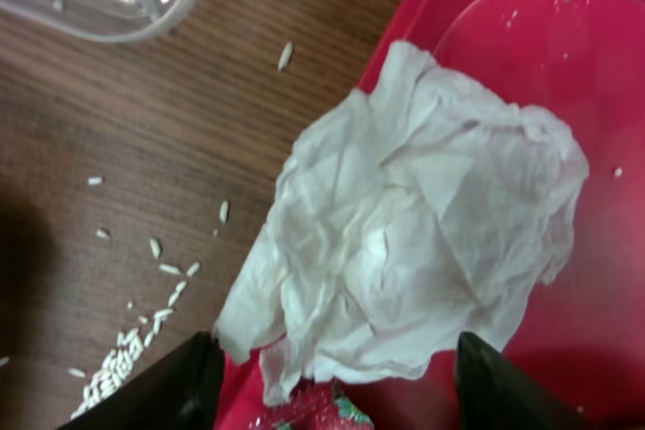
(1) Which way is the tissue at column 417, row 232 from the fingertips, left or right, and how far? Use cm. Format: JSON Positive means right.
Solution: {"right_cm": 2.2}
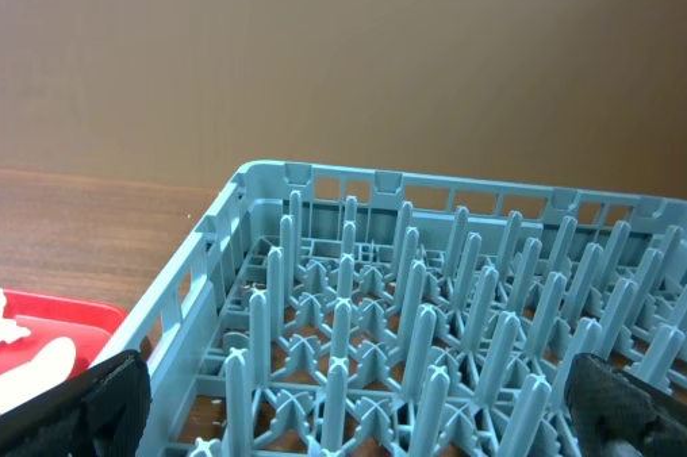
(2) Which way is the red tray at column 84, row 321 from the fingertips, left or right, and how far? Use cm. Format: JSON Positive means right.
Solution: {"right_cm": -22.3}
